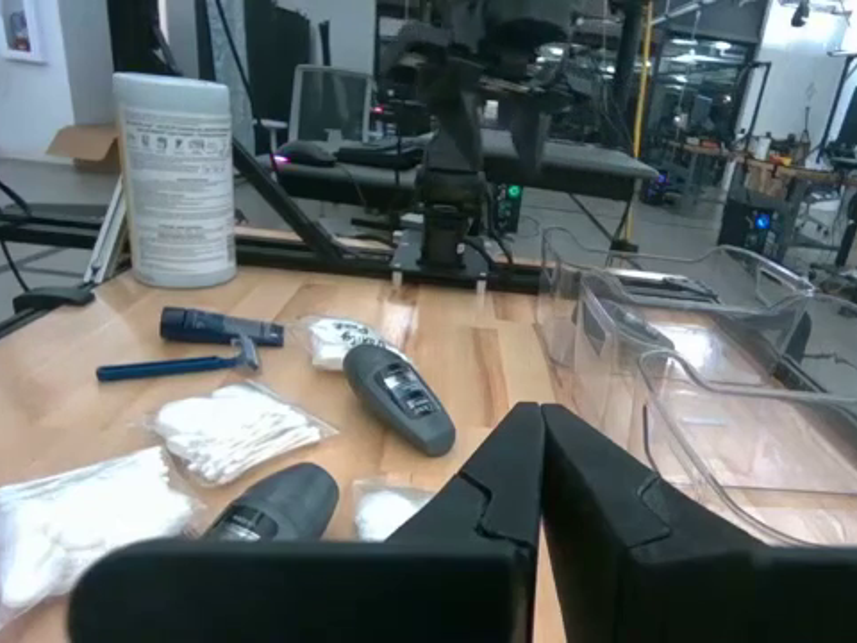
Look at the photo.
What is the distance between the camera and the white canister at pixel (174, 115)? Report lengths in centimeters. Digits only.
55.9
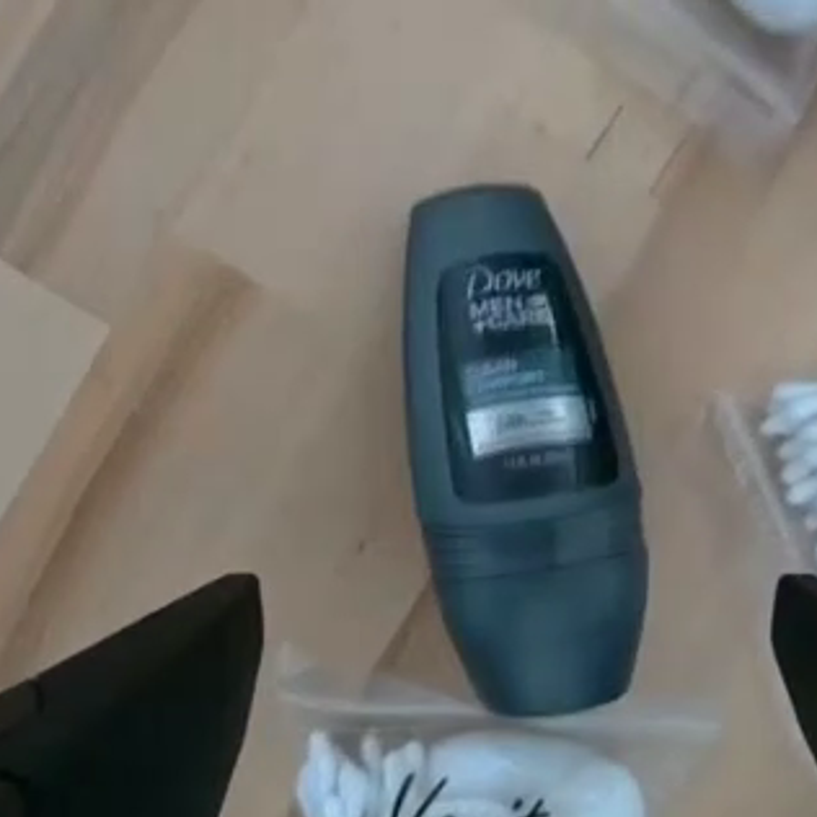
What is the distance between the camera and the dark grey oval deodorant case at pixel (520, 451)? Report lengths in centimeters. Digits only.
16.1
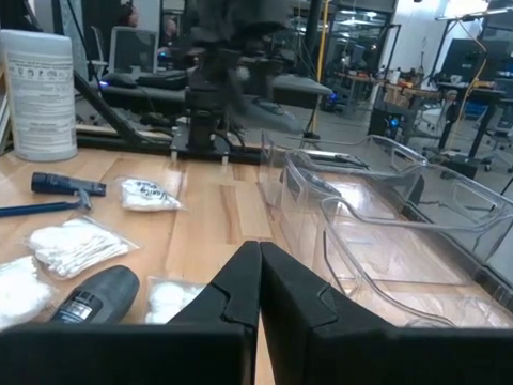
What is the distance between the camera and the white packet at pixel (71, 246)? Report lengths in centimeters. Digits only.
36.2
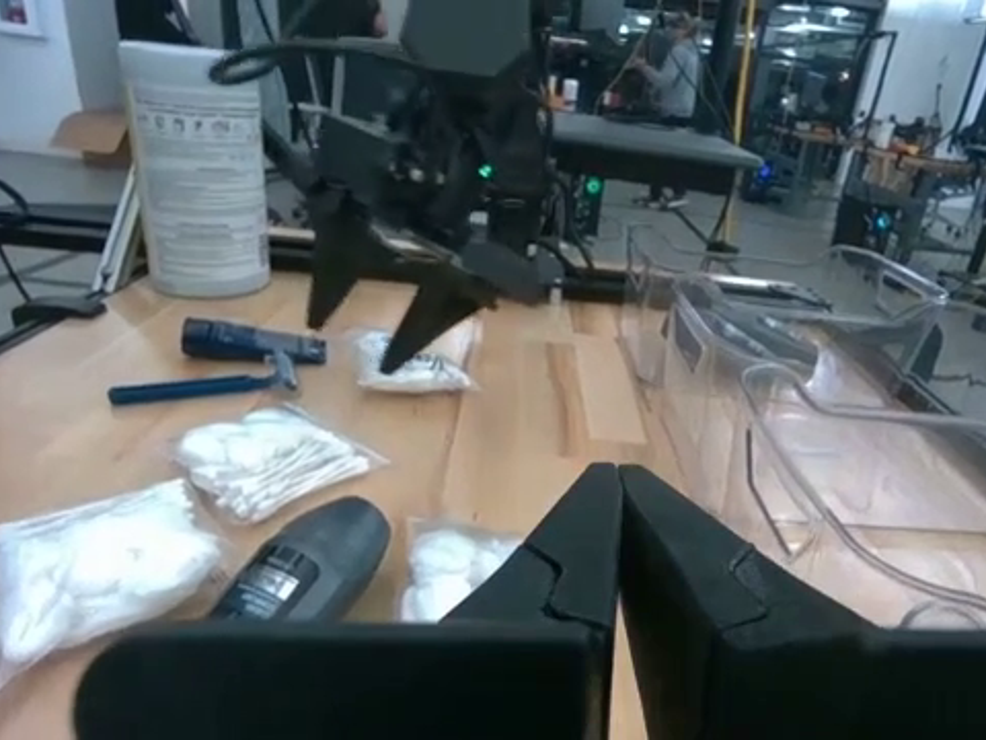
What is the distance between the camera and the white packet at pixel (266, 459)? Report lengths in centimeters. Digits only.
36.4
